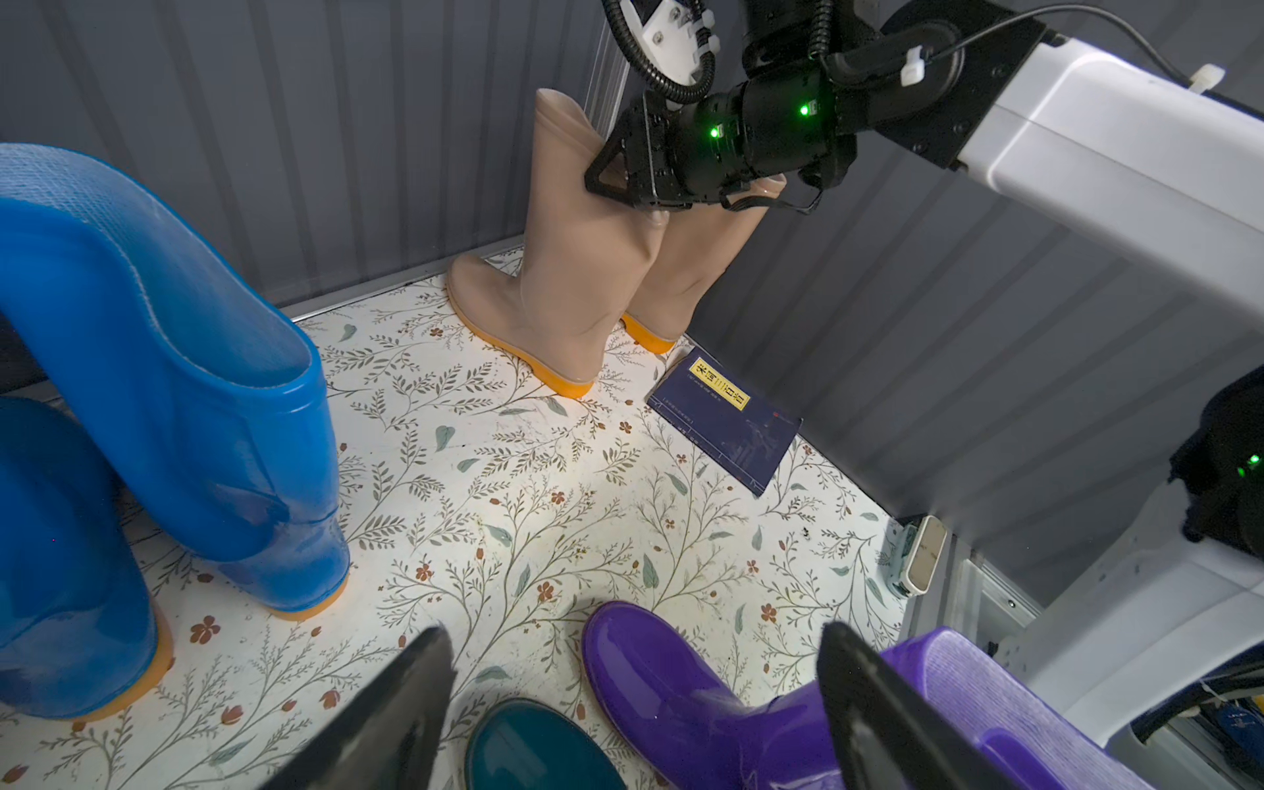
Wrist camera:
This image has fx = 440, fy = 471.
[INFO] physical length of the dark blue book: 0.186m
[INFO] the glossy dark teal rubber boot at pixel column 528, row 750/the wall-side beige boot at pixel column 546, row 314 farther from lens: the wall-side beige boot
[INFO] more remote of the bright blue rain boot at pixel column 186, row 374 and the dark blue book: the dark blue book
